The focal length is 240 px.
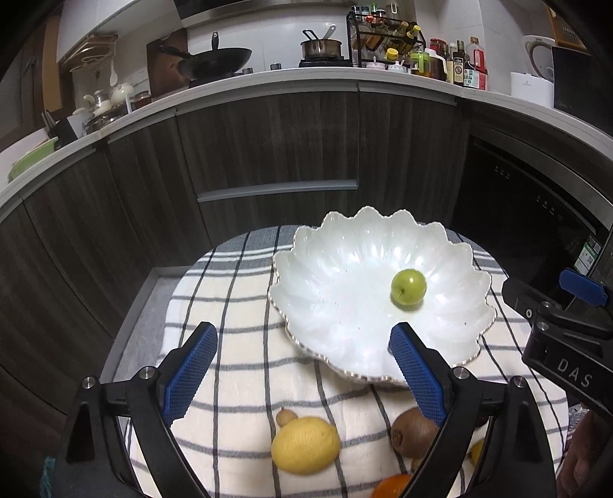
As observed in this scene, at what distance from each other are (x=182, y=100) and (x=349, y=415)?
2.828 ft

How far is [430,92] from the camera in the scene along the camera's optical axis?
0.54m

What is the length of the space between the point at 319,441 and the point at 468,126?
92.7cm

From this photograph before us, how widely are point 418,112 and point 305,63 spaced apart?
0.45 m

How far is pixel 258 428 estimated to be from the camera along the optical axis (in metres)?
0.20

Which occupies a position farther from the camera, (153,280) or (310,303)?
(153,280)

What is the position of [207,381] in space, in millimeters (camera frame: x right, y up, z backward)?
(-115, -143, -237)

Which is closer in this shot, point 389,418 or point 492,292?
point 389,418

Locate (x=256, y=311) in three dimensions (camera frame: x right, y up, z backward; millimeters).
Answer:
(-67, -71, -319)

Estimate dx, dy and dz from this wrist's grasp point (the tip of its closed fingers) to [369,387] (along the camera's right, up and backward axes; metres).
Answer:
(0.073, -0.105, -0.096)

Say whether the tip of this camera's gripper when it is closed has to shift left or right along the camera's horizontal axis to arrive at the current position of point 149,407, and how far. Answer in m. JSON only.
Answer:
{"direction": "left", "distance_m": 0.046}

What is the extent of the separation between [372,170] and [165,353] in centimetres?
77.6

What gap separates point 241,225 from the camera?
889 millimetres

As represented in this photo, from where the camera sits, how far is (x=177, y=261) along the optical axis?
1007 millimetres

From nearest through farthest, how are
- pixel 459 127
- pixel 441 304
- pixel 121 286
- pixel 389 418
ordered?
1. pixel 389 418
2. pixel 441 304
3. pixel 459 127
4. pixel 121 286

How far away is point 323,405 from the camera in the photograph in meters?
0.22

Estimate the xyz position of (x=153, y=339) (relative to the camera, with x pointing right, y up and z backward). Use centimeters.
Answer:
(-64.6, -33.8, -81.9)

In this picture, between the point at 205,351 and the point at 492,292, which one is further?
the point at 492,292

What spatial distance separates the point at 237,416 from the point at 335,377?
0.12m

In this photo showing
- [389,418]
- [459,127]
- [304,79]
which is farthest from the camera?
[459,127]

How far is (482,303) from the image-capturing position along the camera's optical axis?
0.23 metres

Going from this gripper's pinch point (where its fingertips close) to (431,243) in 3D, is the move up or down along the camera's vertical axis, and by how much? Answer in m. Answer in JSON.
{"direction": "up", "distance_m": 0.062}

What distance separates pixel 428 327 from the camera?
0.875 feet

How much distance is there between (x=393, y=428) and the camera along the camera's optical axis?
0.545ft

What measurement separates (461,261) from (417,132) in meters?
0.58

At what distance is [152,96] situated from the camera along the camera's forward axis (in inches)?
35.21

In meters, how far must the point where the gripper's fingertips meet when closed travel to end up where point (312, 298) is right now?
0.18
